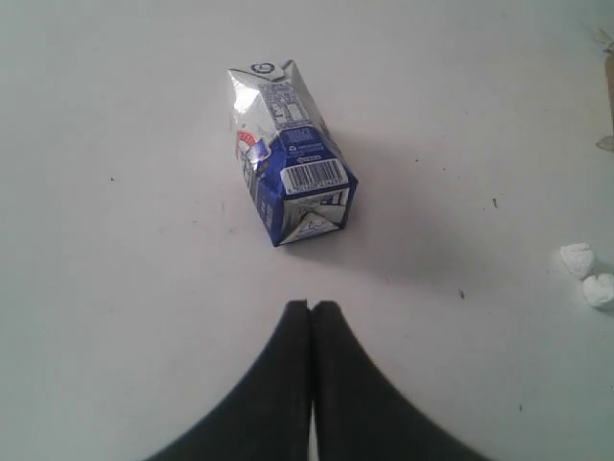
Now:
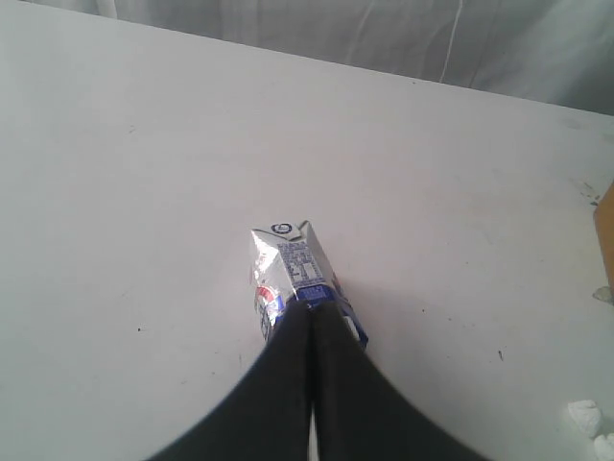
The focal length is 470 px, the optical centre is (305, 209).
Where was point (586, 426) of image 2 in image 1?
[578, 268]
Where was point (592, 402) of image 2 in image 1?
[586, 245]
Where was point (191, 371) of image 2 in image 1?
[171, 219]
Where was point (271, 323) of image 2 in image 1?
[254, 168]
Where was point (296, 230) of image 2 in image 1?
[280, 69]
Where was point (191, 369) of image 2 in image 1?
[171, 218]
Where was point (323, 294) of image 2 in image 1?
[310, 136]
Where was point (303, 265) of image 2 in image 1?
[287, 106]
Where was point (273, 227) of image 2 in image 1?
[253, 66]
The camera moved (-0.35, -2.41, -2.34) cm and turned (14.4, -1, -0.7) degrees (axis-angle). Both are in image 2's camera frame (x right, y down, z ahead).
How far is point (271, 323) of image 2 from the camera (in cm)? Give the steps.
Same point in image 1: (254, 168)
Lens distortion: small
With the camera's turn undone = (254, 168) rotated by (-14.4, 1, 0.7) degrees = (262, 286)
Shift in y = 286 - 323 = -37 px
Pixels from centre = 286 - 209 = 77 px
Depth = (focal length * move down - pixels from centre * move ahead) / shift = (470 * (-2.41) - 77 * (-2.34)) / (-37) = (-1132.7 - (-180.18)) / (-37) = -952.52 / (-37) = 25.7 cm
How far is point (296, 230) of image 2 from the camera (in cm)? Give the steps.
Same point in image 1: (280, 69)
Lens distortion: small
With the camera's turn undone = (280, 69) rotated by (-14.4, 1, 0.7) degrees = (290, 191)
Shift in y = 191 - 230 = -39 px
Pixels from centre = 191 - 209 = -18 px
Depth = (focal length * move down - pixels from centre * move ahead) / shift = (470 * (-2.41) - (-18) * (-2.34)) / (-39) = (-1132.7 - 42.12) / (-39) = -1174.82 / (-39) = 30.1 cm
